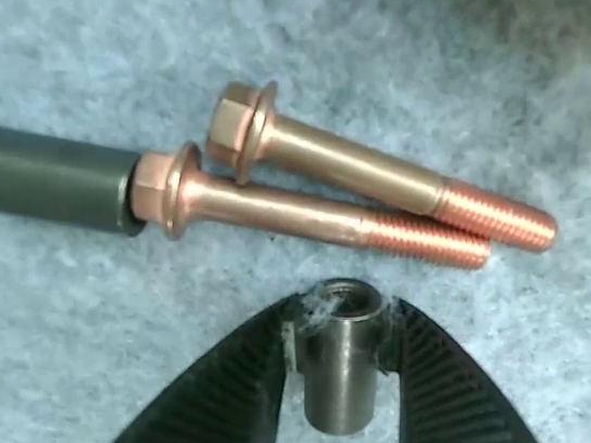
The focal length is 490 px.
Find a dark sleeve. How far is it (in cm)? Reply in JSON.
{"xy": [57, 182], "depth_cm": 9.3}
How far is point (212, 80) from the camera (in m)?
0.10
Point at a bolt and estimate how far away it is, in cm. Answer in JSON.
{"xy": [360, 172], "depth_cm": 9.6}
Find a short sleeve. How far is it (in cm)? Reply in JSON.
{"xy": [338, 365], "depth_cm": 10.7}
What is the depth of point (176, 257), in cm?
11.6
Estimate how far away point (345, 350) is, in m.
0.11
